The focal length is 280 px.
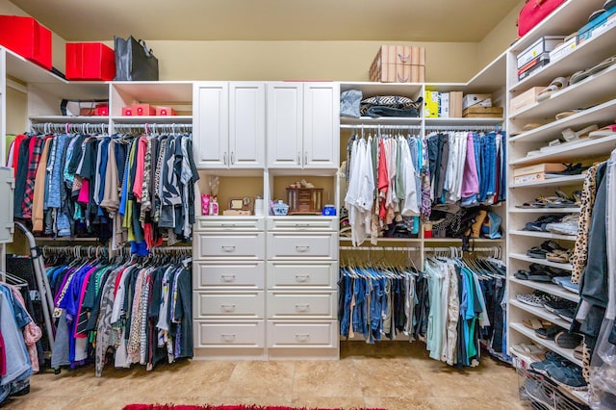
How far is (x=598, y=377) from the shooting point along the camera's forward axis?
1.25 meters

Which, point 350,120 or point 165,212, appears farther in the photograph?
point 350,120

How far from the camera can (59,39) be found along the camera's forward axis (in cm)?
292

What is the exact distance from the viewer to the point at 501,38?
270 cm

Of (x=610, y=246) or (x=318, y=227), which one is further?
(x=318, y=227)

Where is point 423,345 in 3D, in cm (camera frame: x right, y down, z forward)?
(110, 133, 268)

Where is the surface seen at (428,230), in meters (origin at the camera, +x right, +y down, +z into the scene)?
(1.12, 0.24, 2.60)

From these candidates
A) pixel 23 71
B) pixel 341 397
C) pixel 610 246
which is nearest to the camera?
pixel 610 246

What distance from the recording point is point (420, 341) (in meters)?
2.72

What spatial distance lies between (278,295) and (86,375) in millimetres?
1587

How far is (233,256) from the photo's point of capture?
2428 mm

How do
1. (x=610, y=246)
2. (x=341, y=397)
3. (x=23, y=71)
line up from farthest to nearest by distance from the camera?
1. (x=23, y=71)
2. (x=341, y=397)
3. (x=610, y=246)

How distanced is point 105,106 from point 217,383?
264 centimetres

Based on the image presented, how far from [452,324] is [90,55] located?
3.82m

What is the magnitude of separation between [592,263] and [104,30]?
13.8 feet

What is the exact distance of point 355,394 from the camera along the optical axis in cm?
197

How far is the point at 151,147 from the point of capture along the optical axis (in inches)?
87.7

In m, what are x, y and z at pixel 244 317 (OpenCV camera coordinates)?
(-0.54, 0.96, 2.42)

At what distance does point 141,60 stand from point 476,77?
3.06m

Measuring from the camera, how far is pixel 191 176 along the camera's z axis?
228 cm

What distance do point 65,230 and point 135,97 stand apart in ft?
4.74

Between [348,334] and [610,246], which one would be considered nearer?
[610,246]

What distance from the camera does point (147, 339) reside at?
7.29ft
